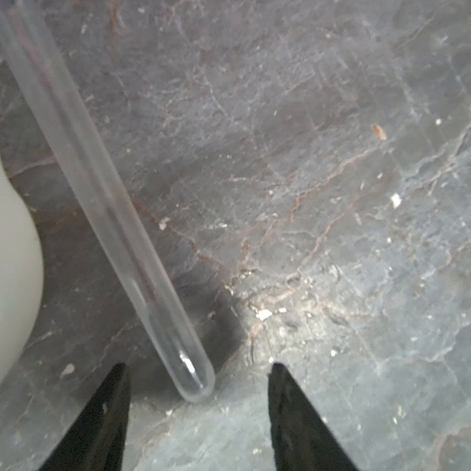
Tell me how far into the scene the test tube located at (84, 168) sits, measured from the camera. Approximately 102 millimeters.
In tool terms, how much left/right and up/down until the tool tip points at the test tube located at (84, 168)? Left: 37 millimeters, up: 53 millimeters.
